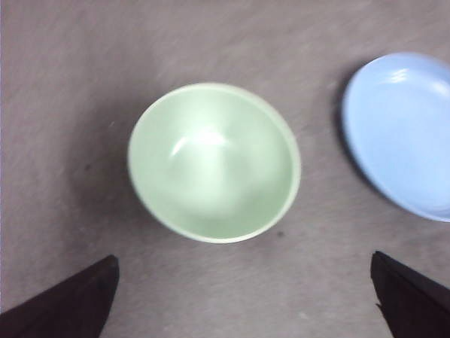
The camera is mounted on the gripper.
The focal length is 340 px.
Input: Rotating the image by a full turn, which half holds the plate at pixel (418, 136), left or right?
Output: Right.
Input: Want the plate at pixel (418, 136) farther from the image centre? Push it from which side, left or right?
Output: Left.
